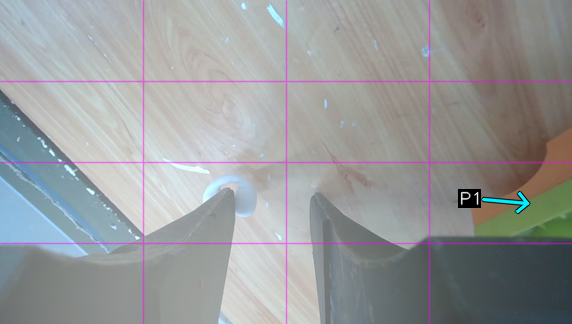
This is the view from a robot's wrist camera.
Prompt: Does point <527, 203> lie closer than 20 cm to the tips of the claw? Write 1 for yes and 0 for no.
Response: 1

